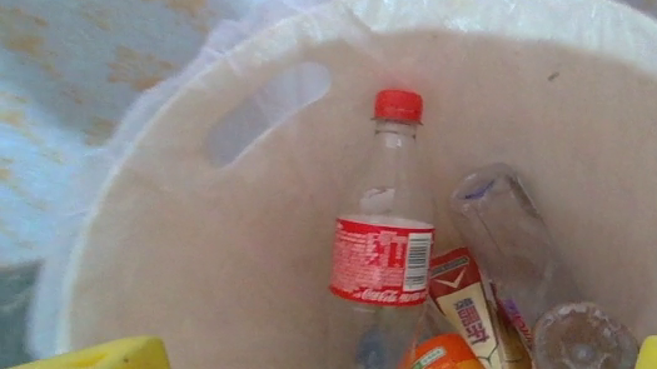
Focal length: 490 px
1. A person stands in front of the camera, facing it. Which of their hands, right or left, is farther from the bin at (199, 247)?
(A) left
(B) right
(A) left
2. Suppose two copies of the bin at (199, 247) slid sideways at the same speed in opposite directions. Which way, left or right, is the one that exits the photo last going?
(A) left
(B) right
(B) right
